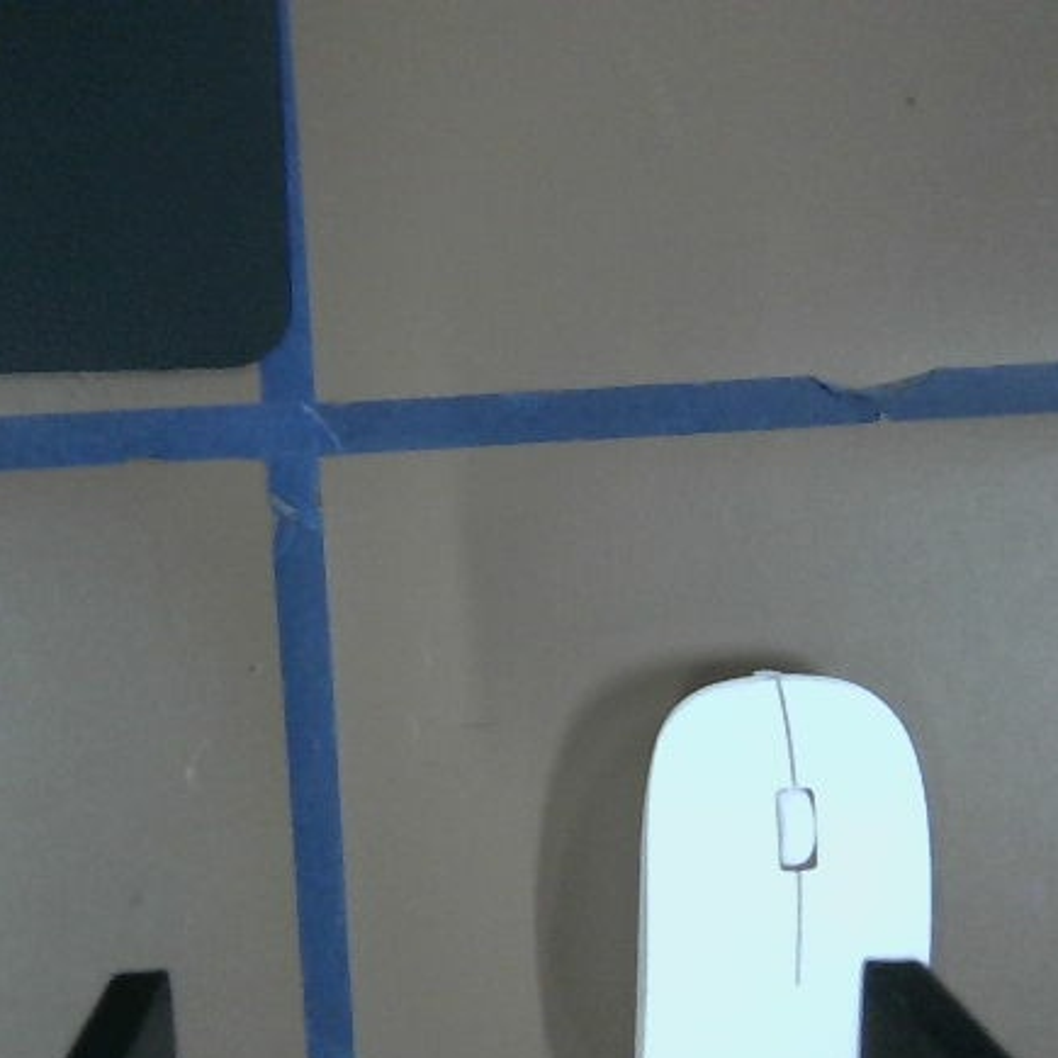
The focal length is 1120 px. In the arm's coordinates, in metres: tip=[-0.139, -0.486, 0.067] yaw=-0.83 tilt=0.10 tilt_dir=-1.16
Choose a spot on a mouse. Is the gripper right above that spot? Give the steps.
Mouse: pixel (786, 813)
Going straight down, the gripper lands at: (455, 829)
Error right in the picture: about 0.060 m
Error up in the picture: about 0.008 m
Picture right, in the arm's axes = (cos(yaw), sin(yaw)) = (cos(-0.83), sin(-0.83)) = (0.675, -0.738)
Picture up, in the arm's axes = (-sin(yaw), cos(yaw)) = (0.738, 0.675)
Move = error right * picture right + error up * picture up = 0.060 * (0.675, -0.738) + 0.008 * (0.738, 0.675) = (0.046, -0.039) m
Goal = tip + move = (-0.139, -0.486) + (0.046, -0.039) = (-0.093, -0.525) m
Length of the move = sqrt(0.046^2 + (-0.039)^2) = 0.060 m
Lined up (within 0.02 m)? 0.060 >= 0.02, so no
